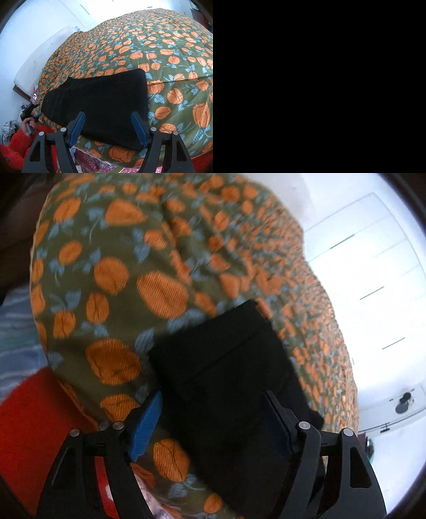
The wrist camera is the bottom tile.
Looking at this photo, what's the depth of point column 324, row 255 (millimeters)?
Approximately 1516 mm.
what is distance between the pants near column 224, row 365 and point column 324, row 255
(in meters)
About 2.391 m.
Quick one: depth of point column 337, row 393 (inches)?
I'd say 19.5 in.
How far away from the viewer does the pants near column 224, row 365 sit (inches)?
5.5 in or so.
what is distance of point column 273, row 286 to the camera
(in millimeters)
Estimated at 348 mm.
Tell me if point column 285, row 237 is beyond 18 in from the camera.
yes
